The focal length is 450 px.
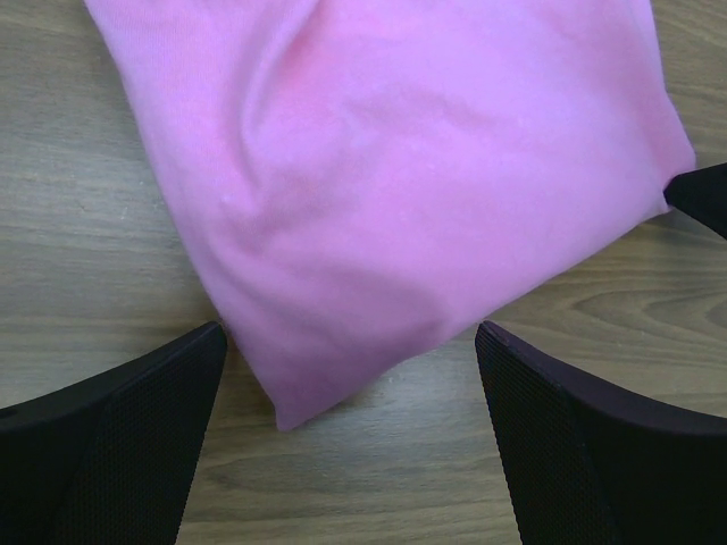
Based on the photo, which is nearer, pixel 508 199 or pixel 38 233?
pixel 38 233

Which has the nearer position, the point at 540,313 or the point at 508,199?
the point at 508,199

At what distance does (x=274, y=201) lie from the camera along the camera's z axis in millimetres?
140

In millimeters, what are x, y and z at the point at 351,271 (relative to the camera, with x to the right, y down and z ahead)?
(-5, -2, 153)

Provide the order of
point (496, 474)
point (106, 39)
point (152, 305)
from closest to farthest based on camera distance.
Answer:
point (106, 39), point (152, 305), point (496, 474)

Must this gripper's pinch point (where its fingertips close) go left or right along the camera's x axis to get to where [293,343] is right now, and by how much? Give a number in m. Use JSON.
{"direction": "left", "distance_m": 0.019}

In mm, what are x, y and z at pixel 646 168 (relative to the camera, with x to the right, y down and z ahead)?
(129, -50, 202)

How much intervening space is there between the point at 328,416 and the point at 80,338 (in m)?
0.09

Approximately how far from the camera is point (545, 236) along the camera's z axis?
180mm

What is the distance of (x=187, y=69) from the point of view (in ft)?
0.44

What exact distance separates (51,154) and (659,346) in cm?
28.1

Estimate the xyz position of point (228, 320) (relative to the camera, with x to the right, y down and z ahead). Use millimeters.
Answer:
(-46, 14, 150)

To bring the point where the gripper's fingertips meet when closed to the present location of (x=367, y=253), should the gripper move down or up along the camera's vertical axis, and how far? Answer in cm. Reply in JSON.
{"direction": "up", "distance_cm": 2.7}

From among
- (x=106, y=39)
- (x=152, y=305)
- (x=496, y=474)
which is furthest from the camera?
(x=496, y=474)

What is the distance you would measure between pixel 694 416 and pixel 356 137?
120mm

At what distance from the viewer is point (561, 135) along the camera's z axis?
0.603 feet

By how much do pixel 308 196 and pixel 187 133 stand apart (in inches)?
1.59

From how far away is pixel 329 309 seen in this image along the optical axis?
15.3 centimetres

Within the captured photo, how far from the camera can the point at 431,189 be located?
163 mm

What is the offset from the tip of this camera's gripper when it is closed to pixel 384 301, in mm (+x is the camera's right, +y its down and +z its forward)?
(13, -10, 8)

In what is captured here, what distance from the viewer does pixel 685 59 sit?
0.23 metres

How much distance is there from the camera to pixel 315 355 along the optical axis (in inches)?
6.19

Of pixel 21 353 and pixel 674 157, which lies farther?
pixel 674 157

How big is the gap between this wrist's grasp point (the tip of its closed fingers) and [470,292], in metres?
0.05

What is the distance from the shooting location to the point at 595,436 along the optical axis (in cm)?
7.3

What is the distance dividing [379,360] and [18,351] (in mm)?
121

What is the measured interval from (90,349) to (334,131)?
0.364 ft
